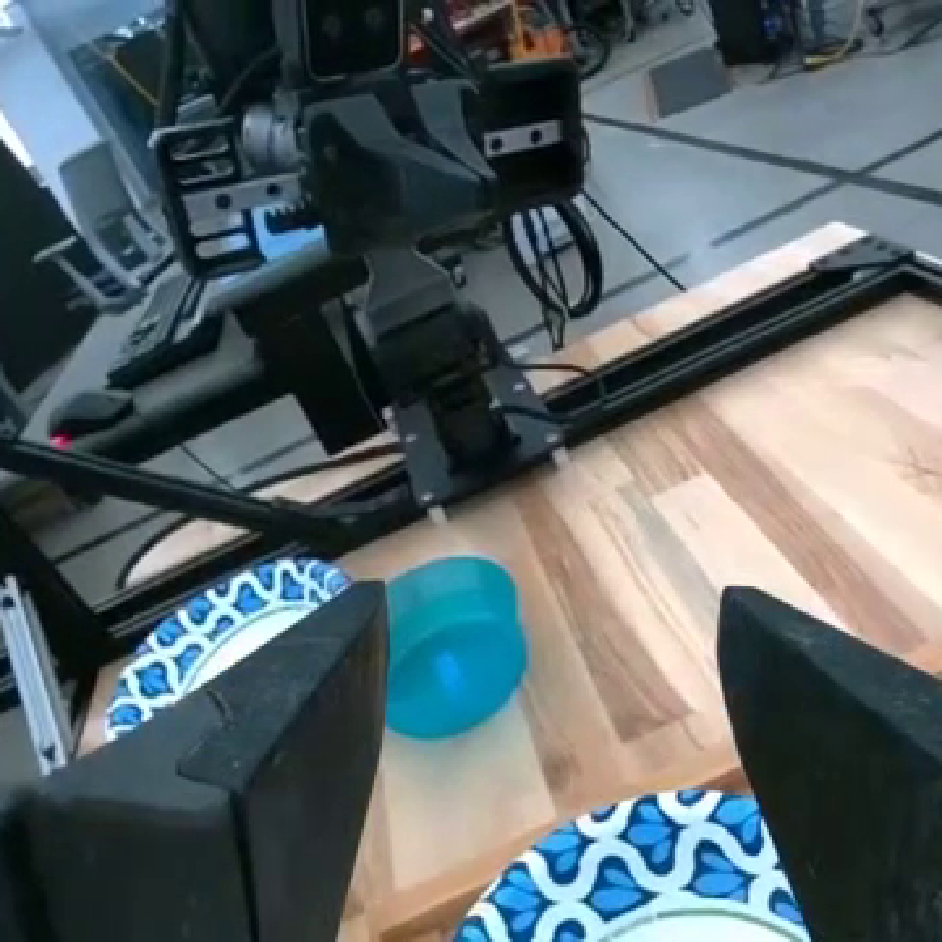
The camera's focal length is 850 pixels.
What's the straight-line gap from fingertip to the teal bowl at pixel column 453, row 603 (cm)? No need to be exact. Answer in JSON. -> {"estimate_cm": 41}
